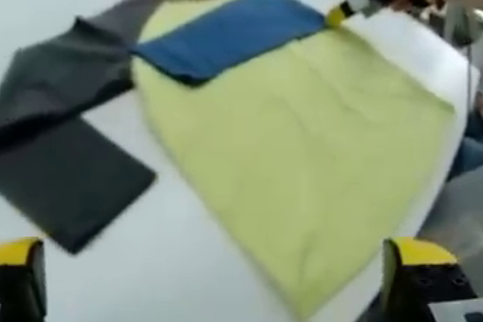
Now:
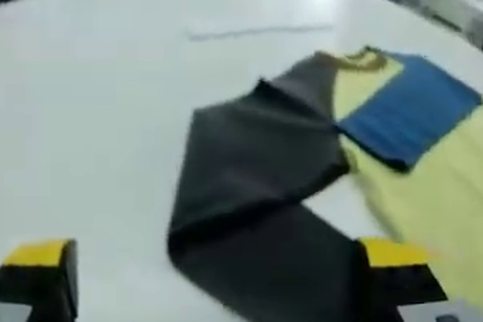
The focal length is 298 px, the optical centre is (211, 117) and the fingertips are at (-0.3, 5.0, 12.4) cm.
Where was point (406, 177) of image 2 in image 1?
[196, 91]
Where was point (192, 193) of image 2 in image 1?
out of view
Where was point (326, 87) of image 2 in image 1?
[142, 18]
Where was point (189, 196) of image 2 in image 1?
out of view
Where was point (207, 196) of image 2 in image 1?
[3, 113]
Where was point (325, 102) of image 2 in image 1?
[133, 31]
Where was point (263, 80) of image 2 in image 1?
[79, 17]
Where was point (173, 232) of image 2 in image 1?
out of view
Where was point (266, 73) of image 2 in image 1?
[86, 11]
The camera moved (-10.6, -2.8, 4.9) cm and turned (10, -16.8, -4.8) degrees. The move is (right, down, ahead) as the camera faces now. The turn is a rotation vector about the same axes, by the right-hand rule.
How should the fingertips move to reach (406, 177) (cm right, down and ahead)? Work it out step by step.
In image 1: (196, 91)
Lens distortion: too large to triangulate
Depth ≈ 21.7 cm
Right of the camera ≈ 17.2 cm
Down from the camera ≈ 5.2 cm
From the fingertips = (right, down, depth) − fingertips = (17.2, 5.2, 21.7) − (-0.3, 5.0, 12.4) = (17.5, 0.2, 9.3) cm
Would the fingertips close on that exact spot? no
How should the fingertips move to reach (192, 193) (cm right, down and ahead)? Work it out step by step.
In image 1: out of view, so can't triangulate
Depth ≈ 20.2 cm
Right of the camera = (x − centre x) × depth / focal length = (192 − 211) × 20.2 / 298 = -1.3 cm
Down from the camera = (y − centre y) × depth / focal length = (193 − 117) × 20.2 / 298 = 5.2 cm
From the fingertips = (right, down, depth) − fingertips = (-1.3, 5.2, 20.2) − (-0.3, 5.0, 12.4) = (-1.0, 0.2, 7.8) cm
Would the fingertips close on that exact spot? no
